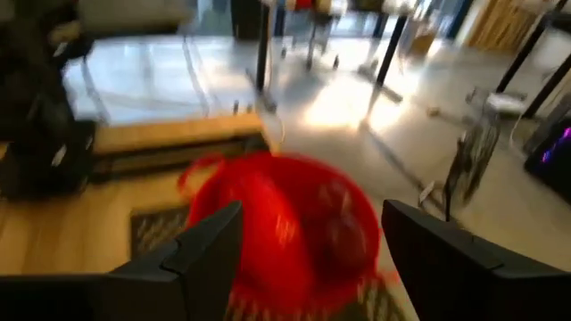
Please give distance of the spot at pixel (252, 58) from the bowl at pixel (285, 218). In m, please. A rough figure will do.
Answer: About 3.2 meters.
How far do you reckon the spot at pixel (217, 182) is from the spot at pixel (489, 68) (m)? A rough figure will do.
Answer: About 5.0 meters.
For the bowl at pixel (285, 218) and the spot at pixel (164, 156), which is farther from the camera?
Answer: I'd go with the spot at pixel (164, 156).
How far back from the lens is the spot at pixel (252, 58) (m)? A rough figure will do.
Answer: Maybe 3.2 meters.
What's the depth of the spot at pixel (424, 41) in this frame (m)? A rough figure will do.
Answer: Roughly 3.9 meters.
